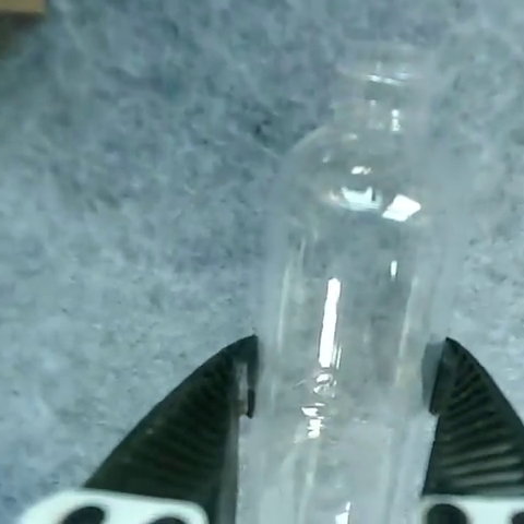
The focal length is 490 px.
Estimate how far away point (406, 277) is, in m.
0.122
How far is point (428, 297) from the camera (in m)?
0.126
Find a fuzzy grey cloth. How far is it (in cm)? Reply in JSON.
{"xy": [137, 122], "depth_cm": 11.4}
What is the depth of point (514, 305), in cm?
12.9
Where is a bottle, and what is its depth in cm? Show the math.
Location: (364, 245)
Endpoints: (263, 277), (452, 297)
Size in the image = sqrt((452 - 263)**2 + (297 - 277)**2) = 190 px
True size ~ 5.0 cm
Distance from the camera = focal length * true size / size in the image = 490 * 5.0 / 190 = 12.9 cm
